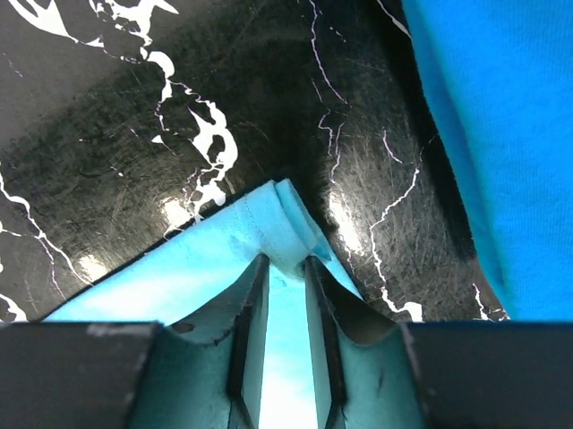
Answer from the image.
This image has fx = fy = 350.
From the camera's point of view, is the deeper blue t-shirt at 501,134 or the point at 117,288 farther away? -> the point at 117,288
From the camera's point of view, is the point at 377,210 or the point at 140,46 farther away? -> the point at 377,210
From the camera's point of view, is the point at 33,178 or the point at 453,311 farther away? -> the point at 453,311
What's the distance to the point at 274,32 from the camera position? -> 12.6 cm
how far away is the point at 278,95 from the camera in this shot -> 13.4 cm
